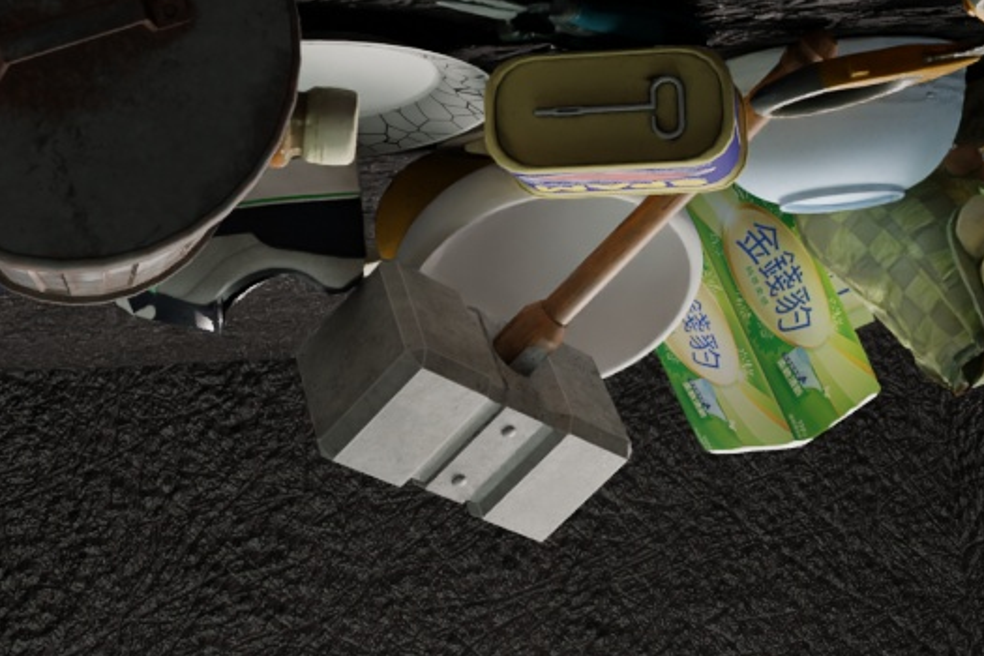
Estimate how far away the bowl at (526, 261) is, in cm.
96.7
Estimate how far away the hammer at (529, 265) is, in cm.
87.9
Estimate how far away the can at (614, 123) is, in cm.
78.5
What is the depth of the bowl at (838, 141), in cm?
92.5
